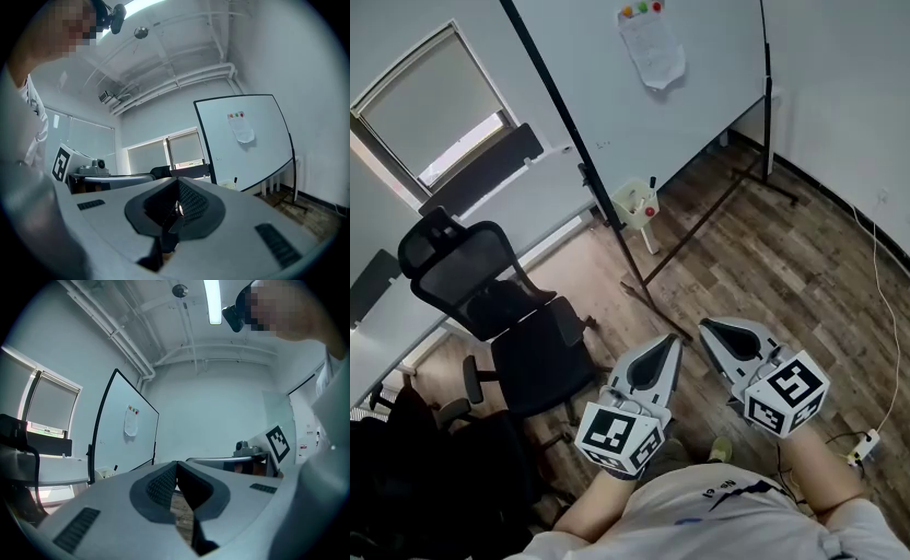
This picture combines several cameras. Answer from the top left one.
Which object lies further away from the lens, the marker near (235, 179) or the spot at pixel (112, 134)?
spot at pixel (112, 134)

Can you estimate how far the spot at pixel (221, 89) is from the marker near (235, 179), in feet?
6.6

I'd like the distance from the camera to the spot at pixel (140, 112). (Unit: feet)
7.3

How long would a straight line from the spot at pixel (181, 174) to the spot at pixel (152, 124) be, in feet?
4.5

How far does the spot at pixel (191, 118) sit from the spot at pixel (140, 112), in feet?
4.9

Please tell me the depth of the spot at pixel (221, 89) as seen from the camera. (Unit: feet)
5.5

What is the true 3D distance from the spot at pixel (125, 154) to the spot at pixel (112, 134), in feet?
2.3

